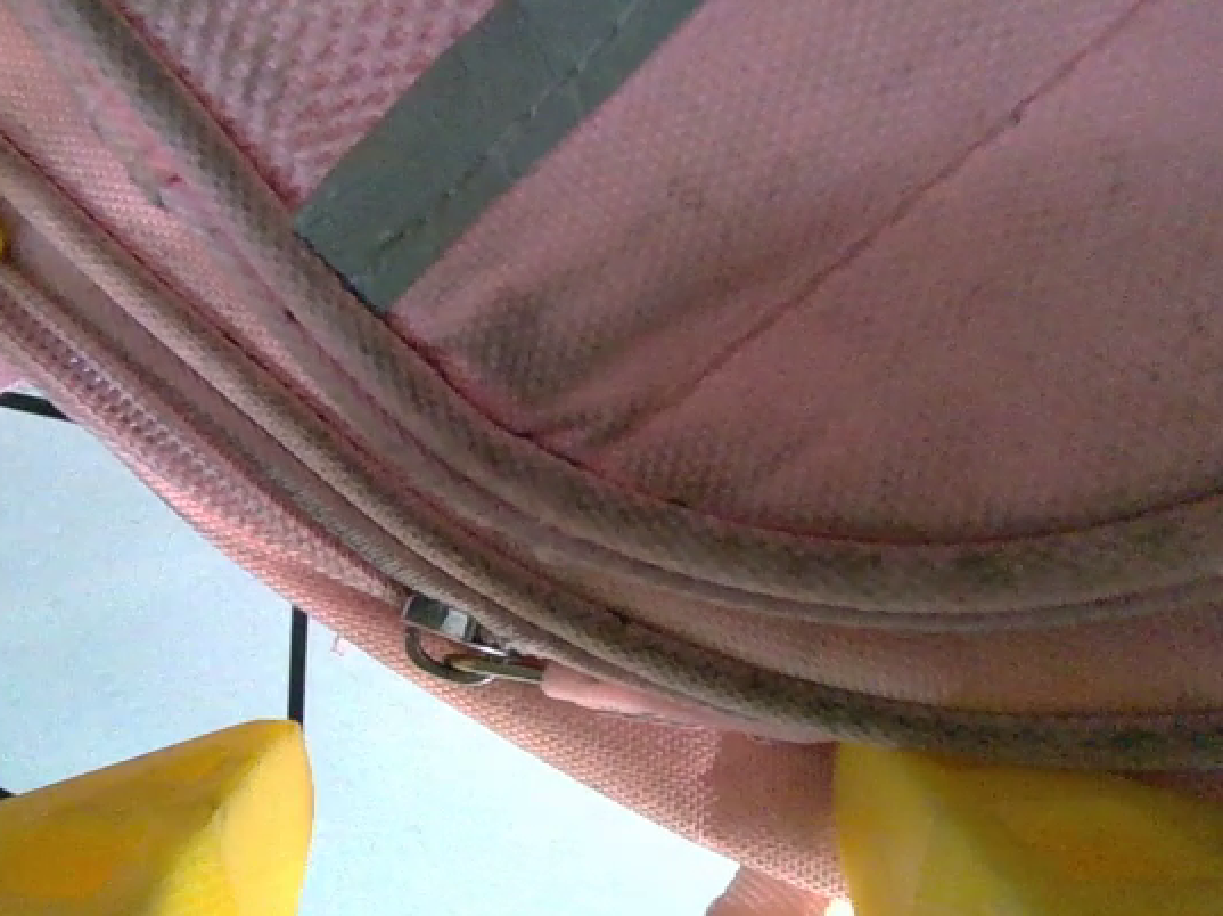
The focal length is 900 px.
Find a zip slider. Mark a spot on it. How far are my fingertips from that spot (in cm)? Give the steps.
Where the fingertips would meet: at (568, 765), depth: about 9.3 cm
Zip slider: at (481, 664), depth: about 9.5 cm
Forward = object depth - fingertip depth = 9.5 - 9.3 = 0.2 cm
Right of the fingertips: about -0.9 cm
Down from the fingertips: about -1.0 cm
Straight-line distance = sqrt(forward^2 + right^2 + down^2) = sqrt(0.2^2 + (-0.9)^2 + (-1.0)^2) = 1.4 cm
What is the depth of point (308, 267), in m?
0.084
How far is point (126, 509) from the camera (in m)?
0.190
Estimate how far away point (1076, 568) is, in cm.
7.0
